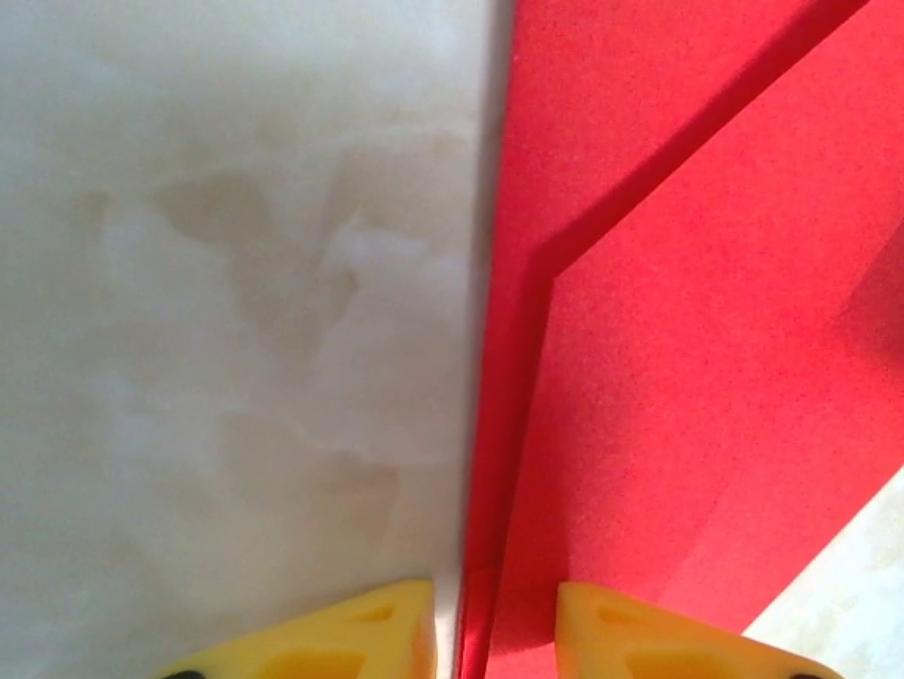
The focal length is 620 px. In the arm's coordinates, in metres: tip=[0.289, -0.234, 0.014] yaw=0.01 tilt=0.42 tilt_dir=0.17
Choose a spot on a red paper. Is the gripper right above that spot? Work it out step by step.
Red paper: pixel (744, 347)
Where the gripper would land: (496, 605)
Error right in the picture: about 0.040 m
Error up in the picture: about 0.037 m
Picture right, in the arm's axes = (cos(yaw), sin(yaw)) = (cos(0.01), sin(0.01)) = (1.000, 0.010)
Picture up, in the arm's axes = (-sin(yaw), cos(yaw)) = (-0.010, 1.000)
Move = error right * picture right + error up * picture up = 0.040 * (1.000, 0.010) + 0.037 * (-0.010, 1.000) = (0.040, 0.037) m
Target = tip + move = (0.289, -0.234) + (0.040, 0.037) = (0.329, -0.197) m
Length of the move = sqrt(0.040^2 + 0.037^2) = 0.054 m
Lined up (within 0.02 m)? 0.054 >= 0.02, so no
